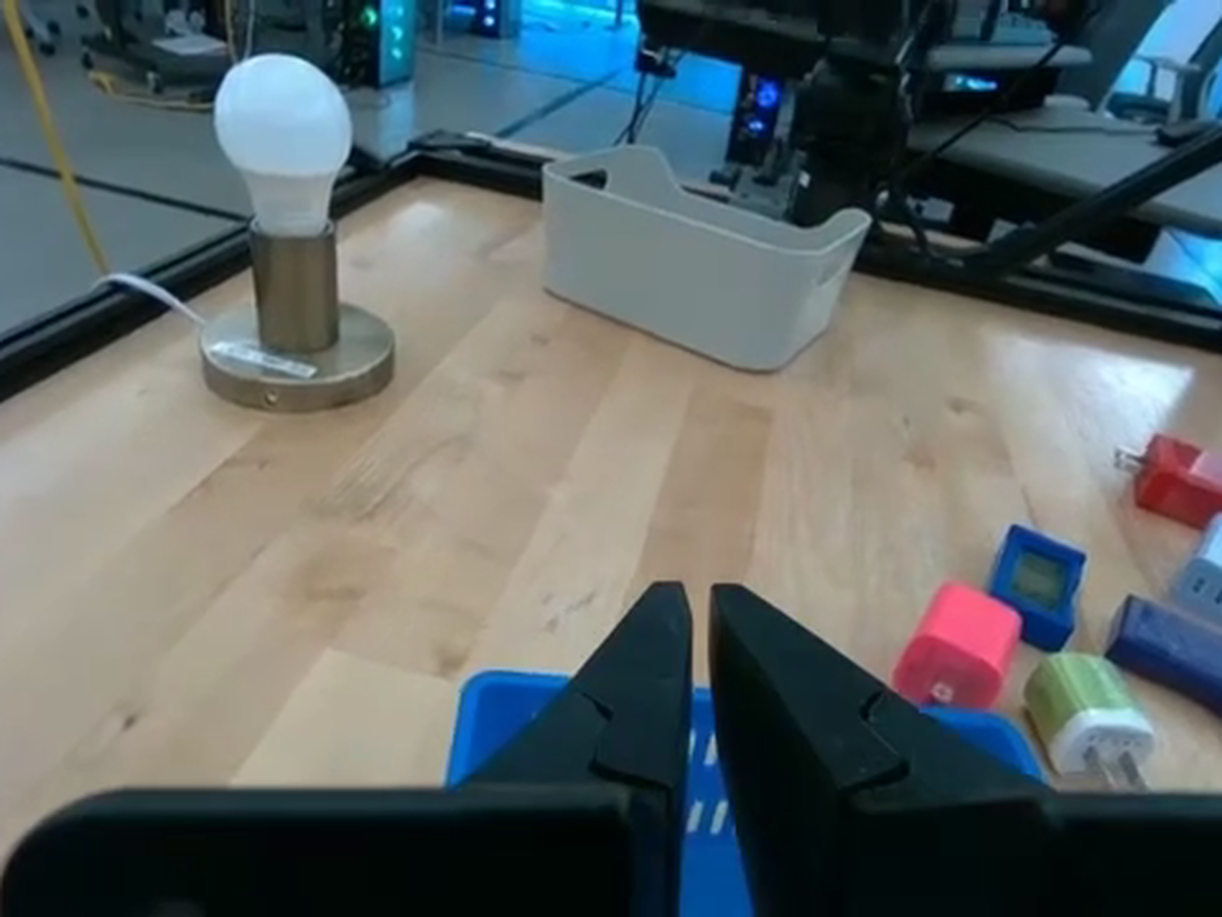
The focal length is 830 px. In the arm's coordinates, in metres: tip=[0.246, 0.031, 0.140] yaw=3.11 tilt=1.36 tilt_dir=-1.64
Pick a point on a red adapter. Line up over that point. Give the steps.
Red adapter: pixel (961, 648)
Where the gripper would land: below the picture
Gap right in the picture ≈ 0.130 m
Gap up in the picture ≈ 0.130 m
Picture right, in the arm's axes = (cos(yaw), sin(yaw)) = (cos(3.11), sin(3.11)) = (-1.000, 0.032)
Picture up, in the arm's axes = (-sin(yaw), cos(yaw)) = (-0.032, -1.000)
Move = gap right × picture right + gap up × picture up = 0.130 × (-1.000, 0.032) + 0.130 × (-0.032, -1.000) = (-0.134, -0.126) m
Goal = tip + move = (0.246, 0.031) + (-0.134, -0.126) = (0.112, -0.095) m
Distance to move = √((-0.134)² + (-0.126)²) = 0.184 m
Lined up before moving (within 0.02 m)? 0.184 ≥ 0.02, so no
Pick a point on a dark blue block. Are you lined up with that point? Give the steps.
Dark blue block: pixel (1164, 648)
Where the gripper would land: below the picture
Gap right in the picture ≈ 0.234 m
Gap up in the picture ≈ 0.159 m
Picture right, in the arm's axes = (cos(yaw), sin(yaw)) = (cos(3.11), sin(3.11)) = (-1.000, 0.032)
Picture up, in the arm's axes = (-sin(yaw), cos(yaw)) = (-0.032, -1.000)
Move = gap right × picture right + gap up × picture up = 0.234 × (-1.000, 0.032) + 0.159 × (-0.032, -1.000) = (-0.239, -0.152) m
Goal = tip + move = (0.246, 0.031) + (-0.239, -0.152) = (0.007, -0.121) m
Distance to move = √((-0.239)² + (-0.152)²) = 0.283 m
Lined up (within 0.02 m)? 0.283 ≥ 0.02, so no
